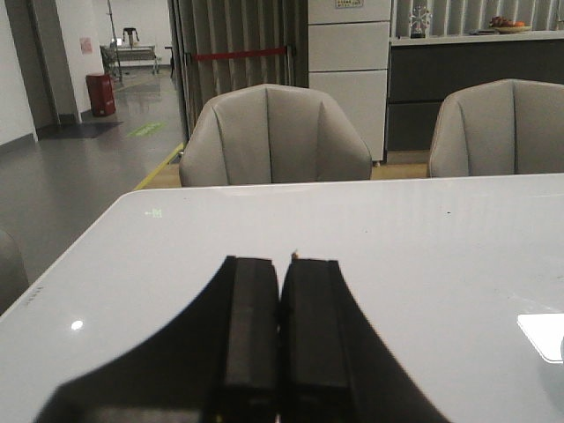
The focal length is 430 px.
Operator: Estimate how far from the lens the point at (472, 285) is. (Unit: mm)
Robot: The camera is 539 mm from the point at (472, 285).
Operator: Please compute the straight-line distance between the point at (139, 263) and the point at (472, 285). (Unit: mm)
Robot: I get 451 mm.
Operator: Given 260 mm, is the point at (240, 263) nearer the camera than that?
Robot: Yep
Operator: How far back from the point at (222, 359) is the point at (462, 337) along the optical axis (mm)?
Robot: It's 377 mm farther away.
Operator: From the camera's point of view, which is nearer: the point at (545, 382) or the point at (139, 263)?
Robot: the point at (545, 382)
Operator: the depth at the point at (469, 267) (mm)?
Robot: Close to 578 mm.
